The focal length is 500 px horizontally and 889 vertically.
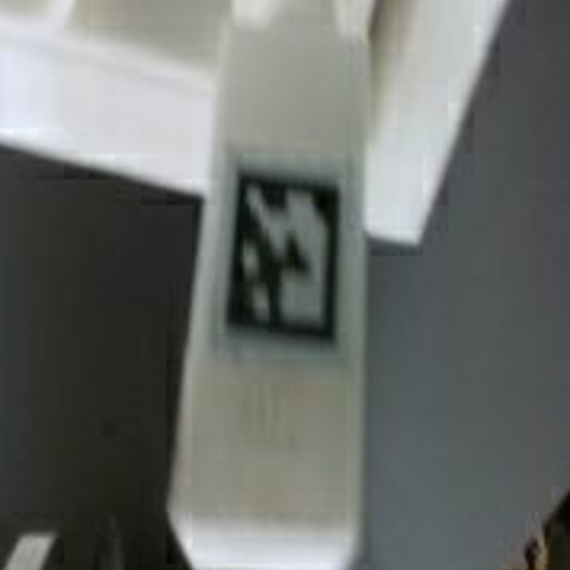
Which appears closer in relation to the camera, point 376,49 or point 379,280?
point 376,49

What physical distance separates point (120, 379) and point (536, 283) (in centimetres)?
20.2

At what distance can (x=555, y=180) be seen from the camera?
0.652 feet

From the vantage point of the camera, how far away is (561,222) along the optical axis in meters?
0.209

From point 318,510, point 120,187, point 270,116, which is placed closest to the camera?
point 318,510

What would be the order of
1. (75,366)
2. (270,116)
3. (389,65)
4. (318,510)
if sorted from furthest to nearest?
(75,366), (389,65), (270,116), (318,510)

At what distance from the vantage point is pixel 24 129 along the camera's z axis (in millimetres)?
154

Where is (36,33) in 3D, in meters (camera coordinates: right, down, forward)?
(-0.067, -0.038, 0.140)

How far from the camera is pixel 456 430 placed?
27.9 centimetres

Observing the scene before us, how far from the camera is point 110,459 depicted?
29.4 cm

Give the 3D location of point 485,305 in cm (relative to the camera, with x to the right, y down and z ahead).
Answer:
(9.3, 0.5, 23.2)

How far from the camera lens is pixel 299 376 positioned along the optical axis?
0.096m

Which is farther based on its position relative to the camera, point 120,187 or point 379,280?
point 379,280

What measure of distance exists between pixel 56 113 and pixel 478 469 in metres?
0.250

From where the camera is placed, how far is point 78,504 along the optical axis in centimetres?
31.7

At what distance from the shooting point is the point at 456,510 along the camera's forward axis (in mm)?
320

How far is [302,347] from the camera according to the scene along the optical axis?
3.82 inches

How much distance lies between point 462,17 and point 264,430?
0.083 m

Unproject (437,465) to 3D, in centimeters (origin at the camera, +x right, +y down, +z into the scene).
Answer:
(9.0, 6.0, 29.6)

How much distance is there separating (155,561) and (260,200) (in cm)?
28.8

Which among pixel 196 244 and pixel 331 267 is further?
pixel 196 244

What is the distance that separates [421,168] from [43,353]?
19.0 cm

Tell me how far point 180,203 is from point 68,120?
0.058 m
